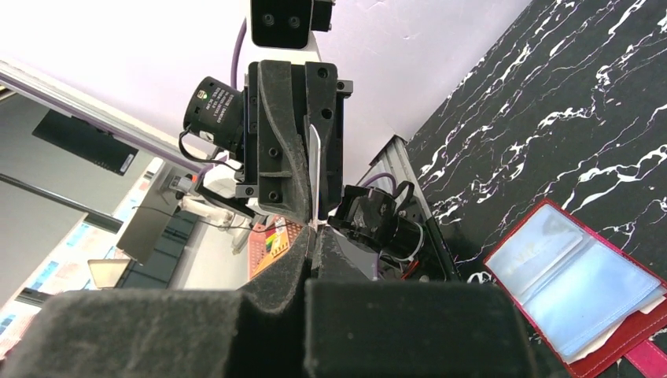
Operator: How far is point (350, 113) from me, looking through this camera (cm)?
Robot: approximately 74 cm
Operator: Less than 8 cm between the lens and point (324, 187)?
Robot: no
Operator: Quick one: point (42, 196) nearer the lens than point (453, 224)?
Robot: no
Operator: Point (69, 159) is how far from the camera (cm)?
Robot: approximately 281 cm
